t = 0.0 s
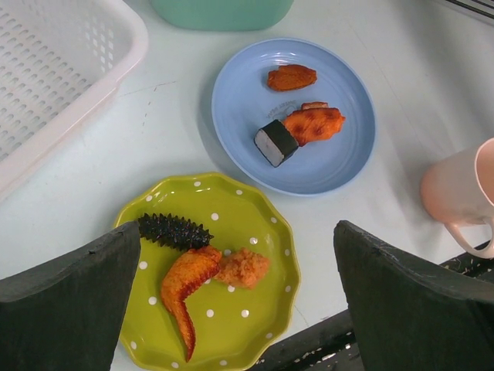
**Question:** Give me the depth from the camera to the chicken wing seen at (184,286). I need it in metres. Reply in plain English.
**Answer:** Looks like 0.296 meters.

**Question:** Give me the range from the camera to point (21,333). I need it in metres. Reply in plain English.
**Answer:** Roughly 0.069 meters.

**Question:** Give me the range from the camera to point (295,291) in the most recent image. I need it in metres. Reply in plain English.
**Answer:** That's 0.332 meters.

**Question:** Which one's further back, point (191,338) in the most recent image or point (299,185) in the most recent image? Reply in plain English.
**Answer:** point (299,185) in the most recent image

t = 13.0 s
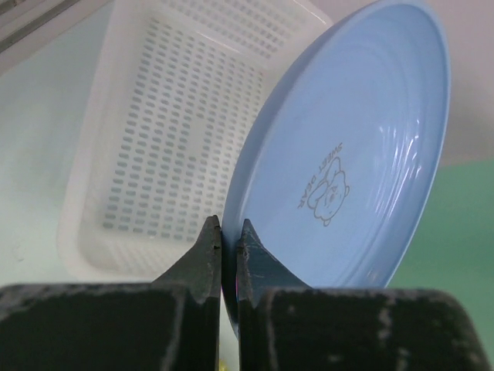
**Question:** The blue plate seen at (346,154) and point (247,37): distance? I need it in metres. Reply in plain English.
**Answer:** Best guess: 0.317 meters.

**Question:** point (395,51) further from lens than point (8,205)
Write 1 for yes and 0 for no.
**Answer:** 0

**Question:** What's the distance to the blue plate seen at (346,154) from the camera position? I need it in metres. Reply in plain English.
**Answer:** Roughly 0.194 meters.

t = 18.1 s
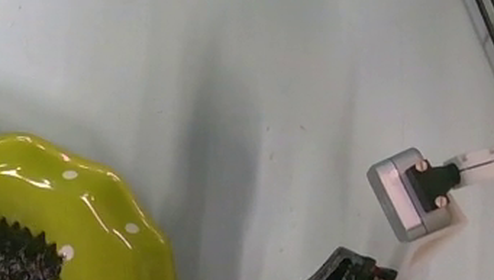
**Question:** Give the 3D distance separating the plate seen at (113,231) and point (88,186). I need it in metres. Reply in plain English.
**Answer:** About 0.029 meters apart.

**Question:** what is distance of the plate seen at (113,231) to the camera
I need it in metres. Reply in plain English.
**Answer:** 0.313 meters, roughly.

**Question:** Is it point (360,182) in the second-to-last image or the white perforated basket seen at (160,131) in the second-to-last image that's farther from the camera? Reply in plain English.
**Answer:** The white perforated basket seen at (160,131) in the second-to-last image is farther.

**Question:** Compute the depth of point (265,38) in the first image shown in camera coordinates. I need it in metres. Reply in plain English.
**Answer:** About 0.431 meters.

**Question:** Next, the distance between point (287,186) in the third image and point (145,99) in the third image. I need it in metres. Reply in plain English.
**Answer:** Close to 0.125 meters.

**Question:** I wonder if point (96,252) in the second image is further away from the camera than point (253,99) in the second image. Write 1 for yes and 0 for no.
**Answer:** 0

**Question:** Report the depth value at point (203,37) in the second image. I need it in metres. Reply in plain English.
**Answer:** Its depth is about 0.432 meters.

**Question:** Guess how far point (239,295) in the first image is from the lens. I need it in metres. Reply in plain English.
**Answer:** Around 0.333 meters.

